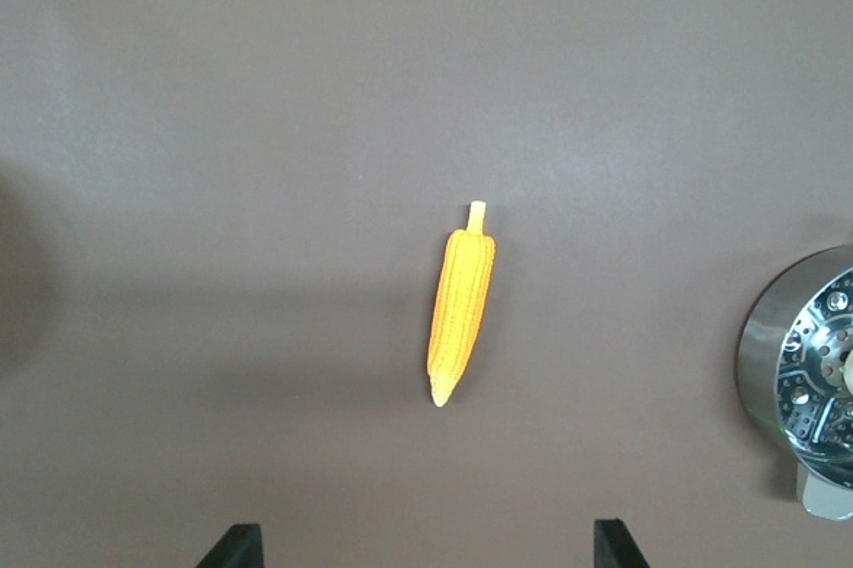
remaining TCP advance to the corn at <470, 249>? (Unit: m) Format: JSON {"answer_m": 0.385}
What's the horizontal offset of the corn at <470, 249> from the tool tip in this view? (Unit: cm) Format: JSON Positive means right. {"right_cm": 1.6}
